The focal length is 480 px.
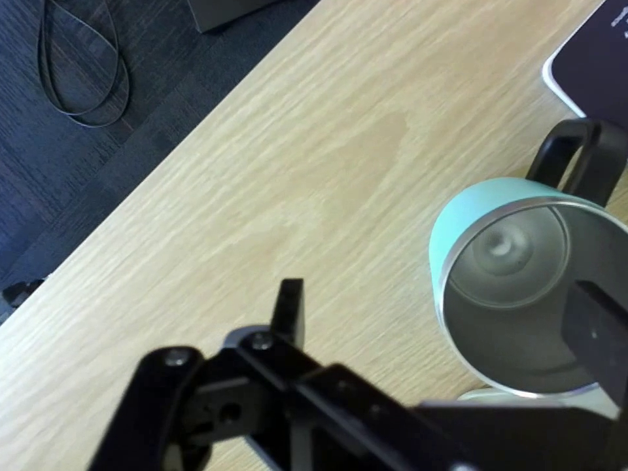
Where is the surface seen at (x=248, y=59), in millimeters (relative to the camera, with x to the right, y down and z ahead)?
(-139, -381, 1054)

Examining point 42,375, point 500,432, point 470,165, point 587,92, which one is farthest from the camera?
point 42,375

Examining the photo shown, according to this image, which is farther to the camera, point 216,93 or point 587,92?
point 216,93

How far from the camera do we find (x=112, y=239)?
36.5 cm

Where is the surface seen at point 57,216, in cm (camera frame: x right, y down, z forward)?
(-62.7, -4.6, 123.4)

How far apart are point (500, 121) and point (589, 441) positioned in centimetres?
24.5

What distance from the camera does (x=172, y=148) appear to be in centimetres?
113.2

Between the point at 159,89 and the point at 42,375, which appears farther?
the point at 159,89

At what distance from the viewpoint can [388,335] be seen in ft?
1.112

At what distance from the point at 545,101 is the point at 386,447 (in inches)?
10.70

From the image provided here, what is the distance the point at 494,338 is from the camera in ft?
0.865

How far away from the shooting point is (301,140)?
12.59 inches

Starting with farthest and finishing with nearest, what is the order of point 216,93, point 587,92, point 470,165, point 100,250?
point 216,93 → point 100,250 → point 470,165 → point 587,92

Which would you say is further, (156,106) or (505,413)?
(156,106)

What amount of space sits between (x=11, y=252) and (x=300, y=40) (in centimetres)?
124.9

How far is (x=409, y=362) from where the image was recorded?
0.340 m

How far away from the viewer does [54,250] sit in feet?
4.116

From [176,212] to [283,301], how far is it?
0.231 m

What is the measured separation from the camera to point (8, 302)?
604mm

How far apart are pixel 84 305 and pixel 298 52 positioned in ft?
0.821

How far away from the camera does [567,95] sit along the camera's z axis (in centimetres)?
27.0

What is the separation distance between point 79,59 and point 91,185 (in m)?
0.285

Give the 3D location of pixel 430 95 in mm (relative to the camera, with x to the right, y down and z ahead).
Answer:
(73, -88, 297)
